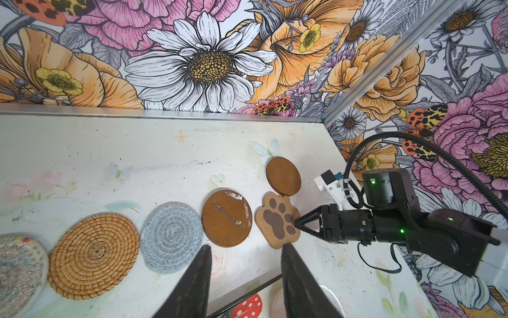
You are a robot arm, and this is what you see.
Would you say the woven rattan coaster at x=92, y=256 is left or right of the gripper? left
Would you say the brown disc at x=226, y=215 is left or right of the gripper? left
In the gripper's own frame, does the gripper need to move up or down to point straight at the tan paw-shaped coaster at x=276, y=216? down
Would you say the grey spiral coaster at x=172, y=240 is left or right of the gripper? left
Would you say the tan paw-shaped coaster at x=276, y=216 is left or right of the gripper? right
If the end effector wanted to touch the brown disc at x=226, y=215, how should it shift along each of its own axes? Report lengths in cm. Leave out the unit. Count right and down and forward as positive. -4.1, 18.9, 21.9
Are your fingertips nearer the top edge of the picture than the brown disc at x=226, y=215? no
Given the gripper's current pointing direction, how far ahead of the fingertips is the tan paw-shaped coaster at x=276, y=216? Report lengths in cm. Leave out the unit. 25.6
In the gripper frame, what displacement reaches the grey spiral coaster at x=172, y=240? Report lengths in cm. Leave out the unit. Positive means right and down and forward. -13.1, 18.2, 15.8
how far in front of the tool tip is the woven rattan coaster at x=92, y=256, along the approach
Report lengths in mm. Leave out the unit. 114
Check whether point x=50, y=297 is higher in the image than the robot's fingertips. no
